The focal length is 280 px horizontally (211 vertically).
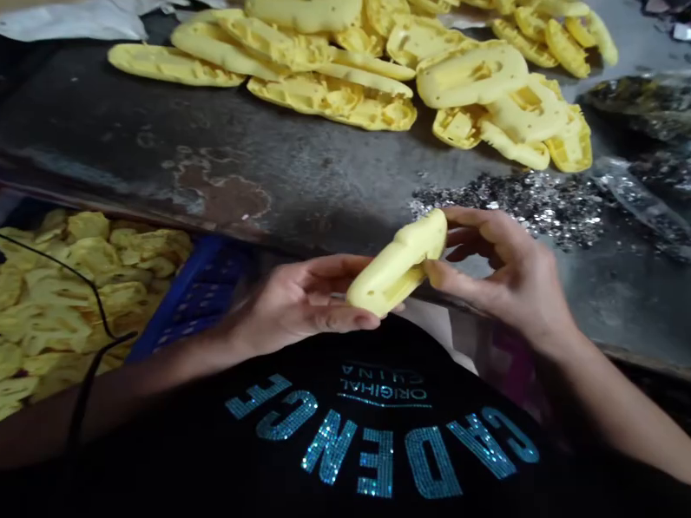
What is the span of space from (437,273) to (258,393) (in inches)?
5.95

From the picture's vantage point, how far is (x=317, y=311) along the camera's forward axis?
0.18m

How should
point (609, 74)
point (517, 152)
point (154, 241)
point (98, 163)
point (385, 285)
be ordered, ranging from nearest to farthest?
point (385, 285), point (98, 163), point (517, 152), point (609, 74), point (154, 241)

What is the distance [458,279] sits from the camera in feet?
0.61

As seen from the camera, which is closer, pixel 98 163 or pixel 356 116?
pixel 98 163

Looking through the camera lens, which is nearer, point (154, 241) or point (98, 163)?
point (98, 163)

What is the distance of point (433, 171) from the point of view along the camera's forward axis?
12.62 inches

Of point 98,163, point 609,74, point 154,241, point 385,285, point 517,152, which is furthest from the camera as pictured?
point 154,241

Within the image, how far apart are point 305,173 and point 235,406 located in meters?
0.27

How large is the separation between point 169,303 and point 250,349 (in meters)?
0.41

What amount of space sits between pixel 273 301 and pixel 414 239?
10.9 cm

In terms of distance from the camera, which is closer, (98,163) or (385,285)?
(385,285)

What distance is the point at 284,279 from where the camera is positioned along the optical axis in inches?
7.82

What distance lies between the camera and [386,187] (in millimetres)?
308

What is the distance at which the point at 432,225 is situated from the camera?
19.2 centimetres

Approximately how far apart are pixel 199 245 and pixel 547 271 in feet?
1.69

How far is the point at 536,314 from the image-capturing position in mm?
181

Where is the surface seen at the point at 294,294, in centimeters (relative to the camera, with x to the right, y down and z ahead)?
(-3.4, 3.1, 19.7)

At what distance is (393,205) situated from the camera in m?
0.31

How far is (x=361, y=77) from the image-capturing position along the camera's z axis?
27.1 cm

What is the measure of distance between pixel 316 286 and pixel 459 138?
0.28 meters

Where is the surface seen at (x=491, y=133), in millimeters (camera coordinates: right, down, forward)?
(170, -192, 303)

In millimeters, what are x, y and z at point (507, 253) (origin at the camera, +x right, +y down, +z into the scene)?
(109, -5, 180)
